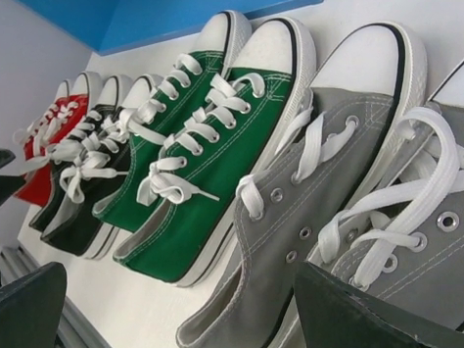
### How far must the end effector move forward until its tips are level with the grey shoe at (427,258)?
1.7cm

